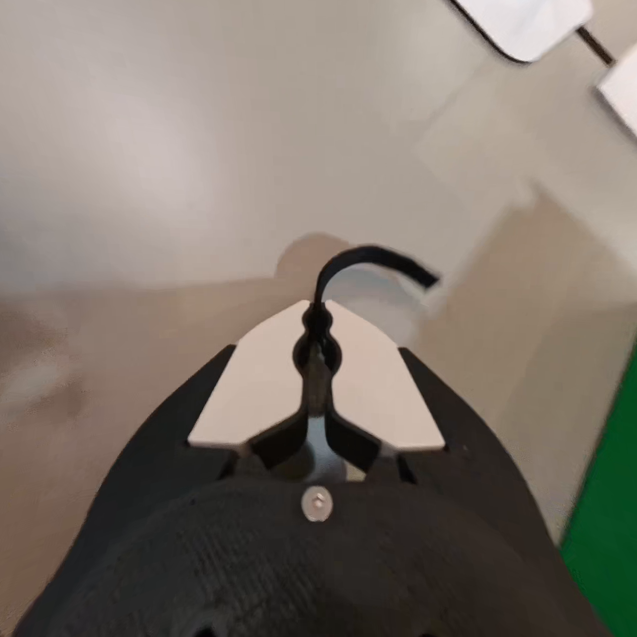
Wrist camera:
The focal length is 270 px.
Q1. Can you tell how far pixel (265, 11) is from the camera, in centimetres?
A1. 18.7 centimetres or so.

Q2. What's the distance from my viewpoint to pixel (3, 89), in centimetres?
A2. Roughly 13.9 centimetres.

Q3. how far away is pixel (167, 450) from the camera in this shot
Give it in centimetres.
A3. Estimated at 6.3 centimetres.

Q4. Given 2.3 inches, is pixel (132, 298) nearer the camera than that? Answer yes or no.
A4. no

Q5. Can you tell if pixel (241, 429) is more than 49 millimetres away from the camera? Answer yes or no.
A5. yes

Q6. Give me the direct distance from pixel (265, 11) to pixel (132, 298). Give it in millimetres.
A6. It comes to 219 millimetres.

